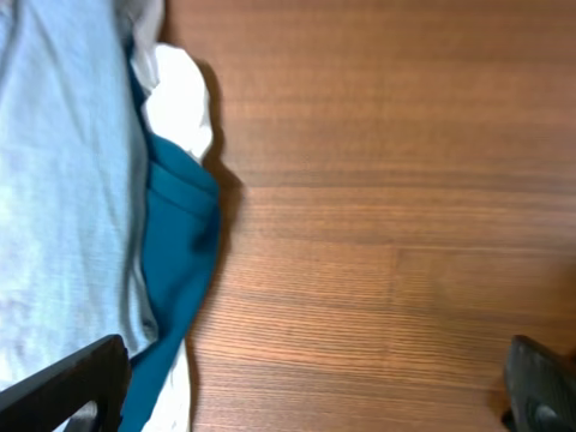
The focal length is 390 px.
how far away is the spot at (70, 24) from the camera in this shot
Report lengths in centimeters. Round it.
=> Approximately 28 cm.
the depth at the spot at (381, 413) (centimeters)? Round it.
=> 30 cm or so.
The spot at (64, 141) from the spot at (288, 301), distance (centimeters)? Round it.
=> Looks like 20 cm.
